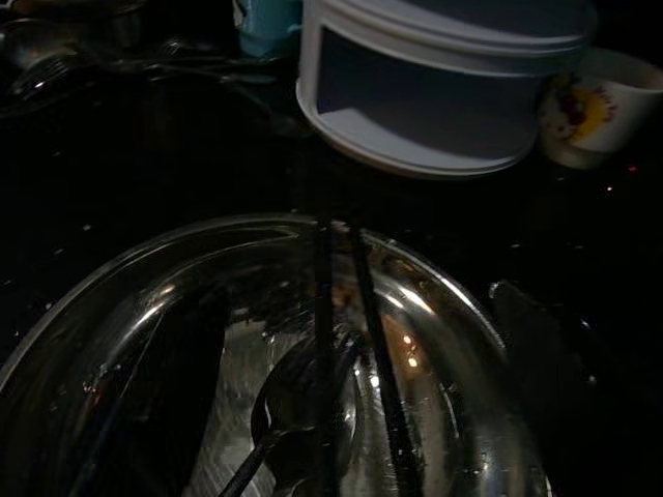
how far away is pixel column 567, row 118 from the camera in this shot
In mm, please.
Roughly 371 mm.
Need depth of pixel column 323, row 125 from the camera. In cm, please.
Maybe 36.9 cm.
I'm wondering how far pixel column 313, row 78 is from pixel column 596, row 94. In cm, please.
23.6 cm or so.
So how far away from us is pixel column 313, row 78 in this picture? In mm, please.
Depth: 377 mm.
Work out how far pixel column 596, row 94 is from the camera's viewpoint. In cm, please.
Roughly 34.6 cm.
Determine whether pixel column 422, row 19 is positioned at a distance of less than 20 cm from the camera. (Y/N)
N
